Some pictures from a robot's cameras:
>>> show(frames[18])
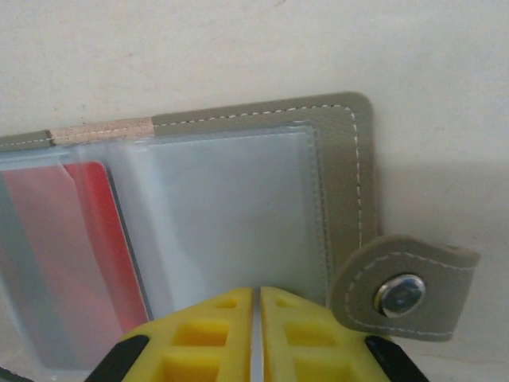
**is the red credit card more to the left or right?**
left

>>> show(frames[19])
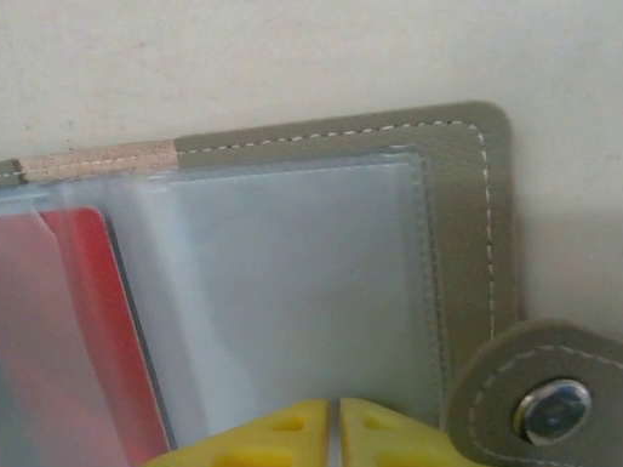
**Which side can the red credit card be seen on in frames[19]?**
left

